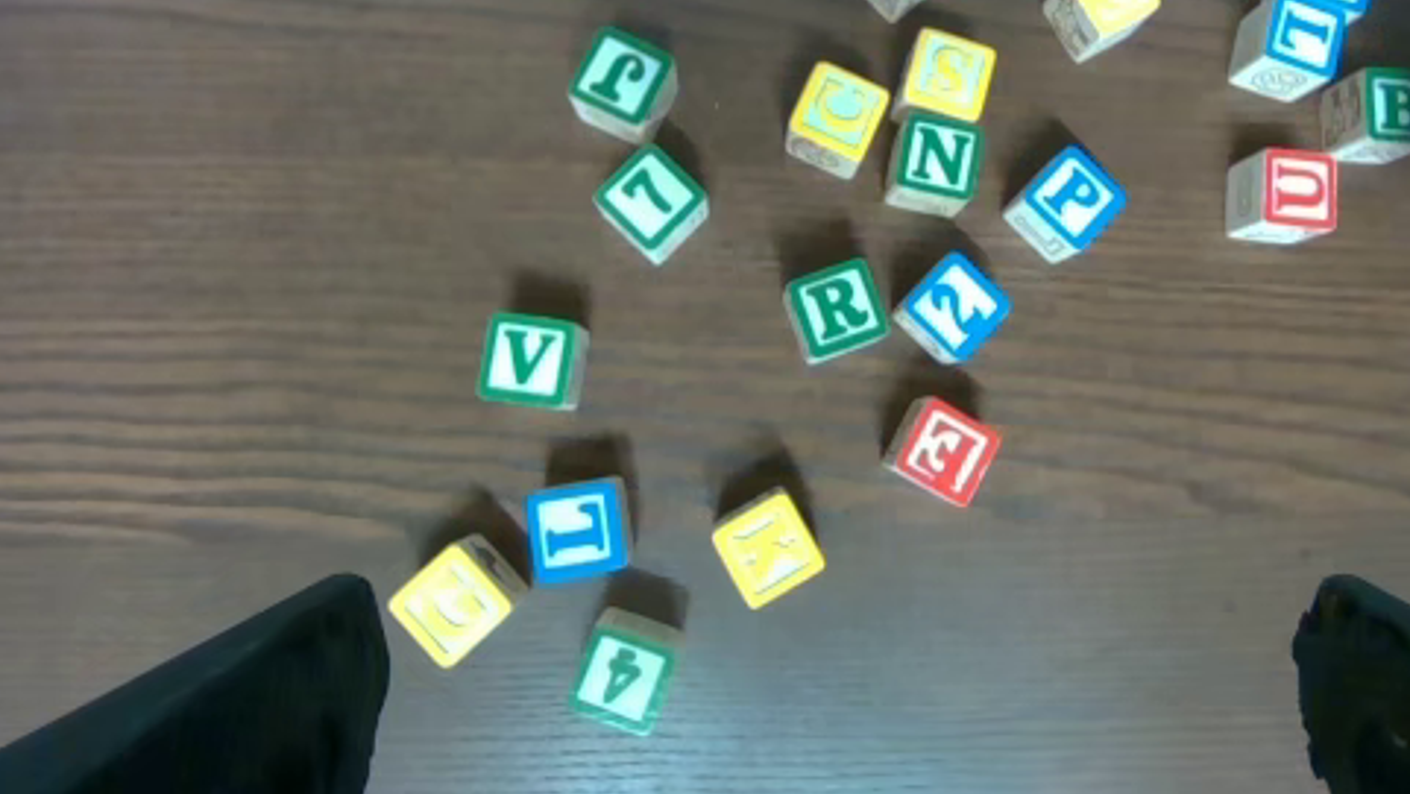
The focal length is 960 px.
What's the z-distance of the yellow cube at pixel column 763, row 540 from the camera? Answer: 330 mm
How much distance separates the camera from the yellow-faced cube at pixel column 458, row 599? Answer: 318 mm
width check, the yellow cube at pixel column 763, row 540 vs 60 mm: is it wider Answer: no
